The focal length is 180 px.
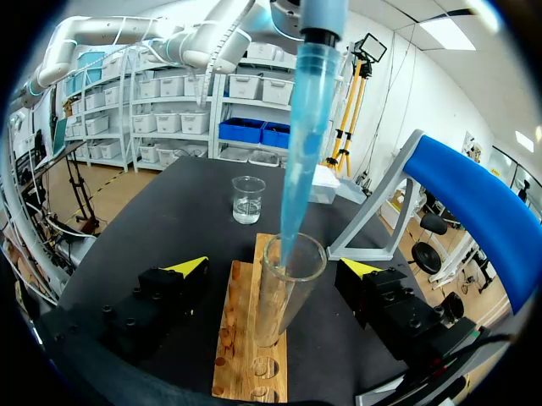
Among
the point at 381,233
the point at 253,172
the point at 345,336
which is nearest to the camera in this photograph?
the point at 345,336

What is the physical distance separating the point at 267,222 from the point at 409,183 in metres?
0.30

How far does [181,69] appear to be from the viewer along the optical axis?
5.255 ft

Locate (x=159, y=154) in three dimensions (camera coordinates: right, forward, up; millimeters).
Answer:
(-1364, 1759, 514)

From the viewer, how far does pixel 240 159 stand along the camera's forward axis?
1933 mm

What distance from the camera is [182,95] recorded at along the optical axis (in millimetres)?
1544

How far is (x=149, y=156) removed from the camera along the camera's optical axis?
5.942 feet

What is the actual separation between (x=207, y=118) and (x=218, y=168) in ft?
4.88

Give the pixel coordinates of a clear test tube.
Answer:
(284, 292)

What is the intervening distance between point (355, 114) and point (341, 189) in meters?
1.58

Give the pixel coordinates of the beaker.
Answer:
(247, 199)

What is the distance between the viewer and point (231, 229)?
0.35 metres

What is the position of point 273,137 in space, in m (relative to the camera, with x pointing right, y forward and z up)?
(-0.015, 1.611, 0.565)

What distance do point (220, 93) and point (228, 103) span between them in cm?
40.2

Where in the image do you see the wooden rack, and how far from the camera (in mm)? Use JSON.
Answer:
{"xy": [250, 341], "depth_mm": 125}

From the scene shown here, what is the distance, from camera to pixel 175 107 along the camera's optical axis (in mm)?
1858

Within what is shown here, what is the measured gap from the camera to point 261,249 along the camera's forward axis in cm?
20.9

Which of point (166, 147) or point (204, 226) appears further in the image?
point (166, 147)

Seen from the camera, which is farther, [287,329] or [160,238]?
[160,238]

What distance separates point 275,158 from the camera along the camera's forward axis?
2.09 m
